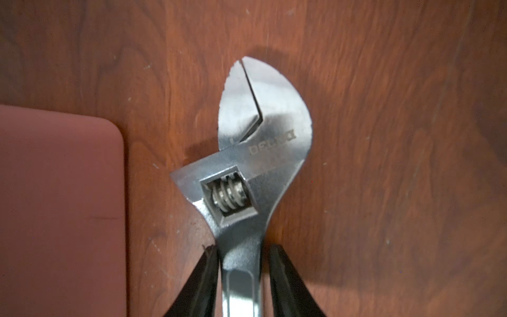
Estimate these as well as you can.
the wrench @ (235, 184) L-R distance from jaws (mm; count right as positive):
-6
depth at the wrench @ (235, 184) (mm):
77
